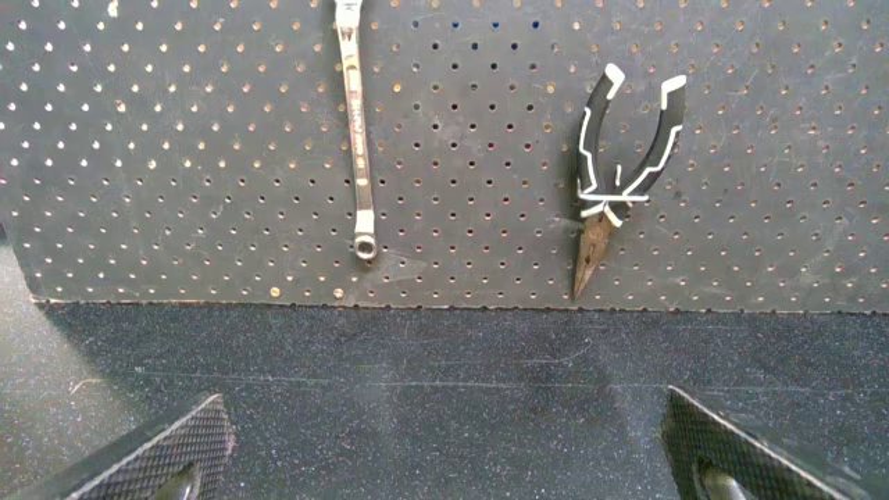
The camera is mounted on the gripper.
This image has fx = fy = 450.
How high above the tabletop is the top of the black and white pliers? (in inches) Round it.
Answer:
roughly 7 inches
